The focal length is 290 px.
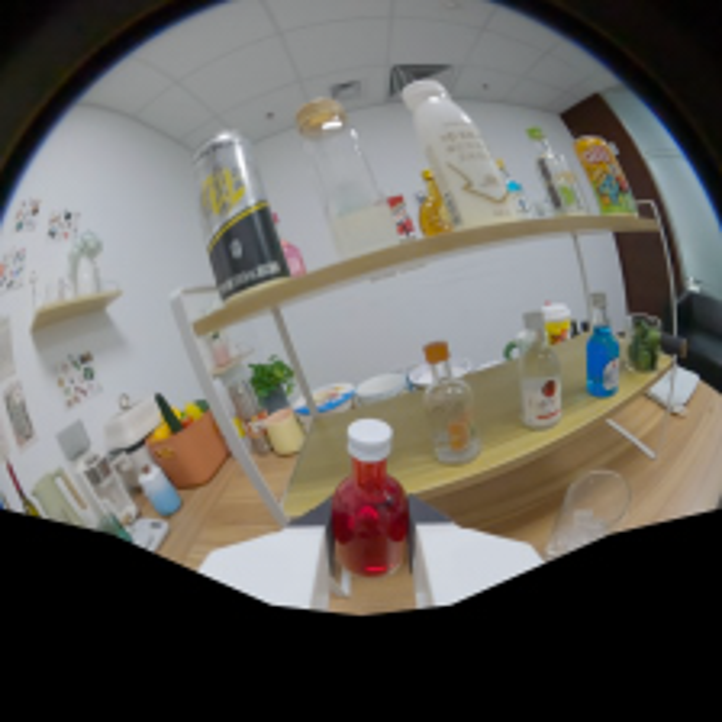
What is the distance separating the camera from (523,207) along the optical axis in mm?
240

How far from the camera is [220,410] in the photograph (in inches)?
6.92

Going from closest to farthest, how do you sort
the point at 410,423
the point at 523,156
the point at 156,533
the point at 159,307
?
the point at 410,423
the point at 156,533
the point at 159,307
the point at 523,156

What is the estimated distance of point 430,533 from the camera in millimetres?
84

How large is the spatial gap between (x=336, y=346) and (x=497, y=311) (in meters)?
1.25

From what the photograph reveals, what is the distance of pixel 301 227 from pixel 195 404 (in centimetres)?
161.9

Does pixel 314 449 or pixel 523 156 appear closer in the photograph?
pixel 314 449

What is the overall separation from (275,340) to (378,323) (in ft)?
2.53

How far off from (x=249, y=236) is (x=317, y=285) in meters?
0.06

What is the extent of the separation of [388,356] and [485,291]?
0.88m

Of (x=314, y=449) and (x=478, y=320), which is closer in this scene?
(x=314, y=449)

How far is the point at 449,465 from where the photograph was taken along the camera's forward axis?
0.688 ft

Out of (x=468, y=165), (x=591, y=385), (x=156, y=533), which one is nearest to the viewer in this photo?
(x=468, y=165)

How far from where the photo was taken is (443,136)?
143 millimetres

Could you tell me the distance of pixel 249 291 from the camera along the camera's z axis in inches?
6.63

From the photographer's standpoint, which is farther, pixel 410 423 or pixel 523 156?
pixel 523 156

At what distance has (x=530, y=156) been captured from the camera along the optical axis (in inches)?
62.34

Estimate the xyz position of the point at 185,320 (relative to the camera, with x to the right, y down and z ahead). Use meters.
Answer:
(-0.115, -0.028, 0.158)

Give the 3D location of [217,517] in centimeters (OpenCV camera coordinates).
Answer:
(-28.7, 30.9, 44.7)

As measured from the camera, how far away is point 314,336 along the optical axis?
202.2cm

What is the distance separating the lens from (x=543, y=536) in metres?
0.23

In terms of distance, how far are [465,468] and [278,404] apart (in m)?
1.32

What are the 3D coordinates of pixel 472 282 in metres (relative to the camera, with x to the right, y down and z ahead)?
(0.814, -0.595, 1.898)
